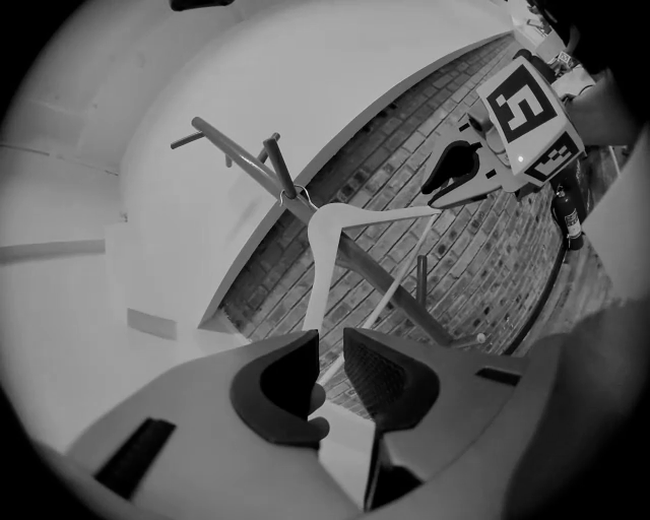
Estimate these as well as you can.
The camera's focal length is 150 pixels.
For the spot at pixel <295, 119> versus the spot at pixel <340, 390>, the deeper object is the spot at pixel <340, 390>.
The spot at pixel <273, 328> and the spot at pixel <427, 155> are 94.5 cm apart.
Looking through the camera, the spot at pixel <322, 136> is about 37.3 cm away.
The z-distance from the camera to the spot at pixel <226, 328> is 61.3 cm.
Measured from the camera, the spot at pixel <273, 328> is 61.5 cm away.
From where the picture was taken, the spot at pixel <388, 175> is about 49.2 cm away.
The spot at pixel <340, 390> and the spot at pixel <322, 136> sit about 101.5 cm from each other.
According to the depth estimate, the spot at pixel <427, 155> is 46.1 cm from the camera.
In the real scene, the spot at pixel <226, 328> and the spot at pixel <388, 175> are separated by 94.7 cm, point to point.
